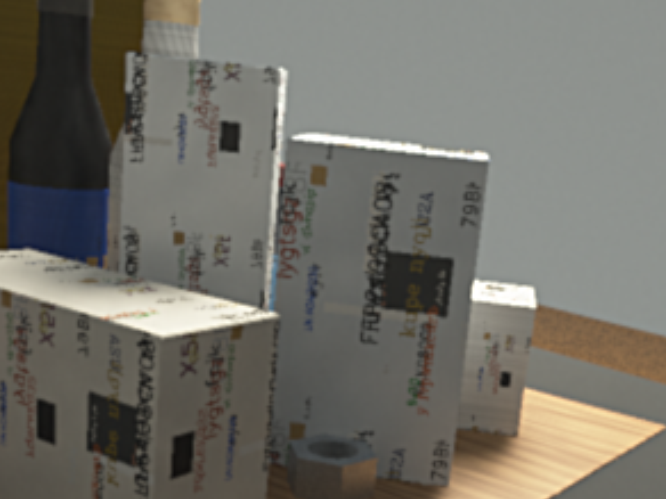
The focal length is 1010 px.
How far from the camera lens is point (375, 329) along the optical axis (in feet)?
1.609

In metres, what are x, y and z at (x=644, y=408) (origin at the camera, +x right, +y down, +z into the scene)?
(0.213, 0.109, 0.670)

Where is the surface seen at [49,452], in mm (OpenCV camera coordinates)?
(-110, 79, 397)

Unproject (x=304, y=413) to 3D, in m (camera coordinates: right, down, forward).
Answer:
(-0.014, 0.082, 0.502)

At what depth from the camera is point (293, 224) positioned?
0.489 m

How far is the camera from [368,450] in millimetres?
483

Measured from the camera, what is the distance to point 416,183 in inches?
18.82

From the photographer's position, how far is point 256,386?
0.400 metres

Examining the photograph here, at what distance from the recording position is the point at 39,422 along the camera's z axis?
1.308ft

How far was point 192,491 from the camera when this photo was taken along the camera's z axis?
1.245 ft

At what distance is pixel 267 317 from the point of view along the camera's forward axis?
399 mm

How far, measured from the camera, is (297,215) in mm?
488
